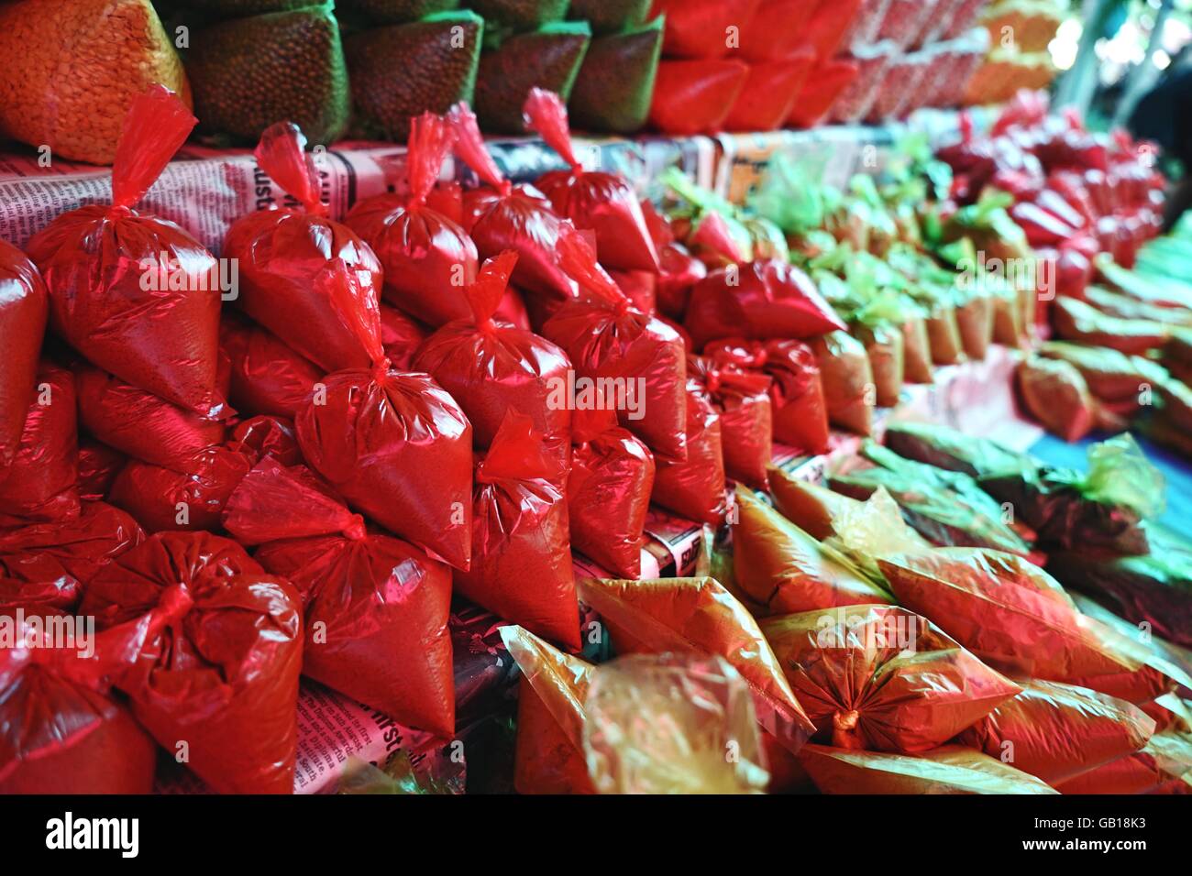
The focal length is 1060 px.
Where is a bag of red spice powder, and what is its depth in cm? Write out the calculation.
Location: (123, 268)
Edge pixels: (132, 103), (149, 391)
Size in the image = sqrt((149 - 132)^2 + (391 - 103)^2) = 289 px
Actual size ≈ 18.0 cm
Distance from the camera = focal length * actual size / size in the image = 1060 * 18.0 / 289 = 66.0 cm
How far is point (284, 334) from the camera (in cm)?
74.0
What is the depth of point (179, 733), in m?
0.580
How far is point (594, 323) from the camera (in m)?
0.852
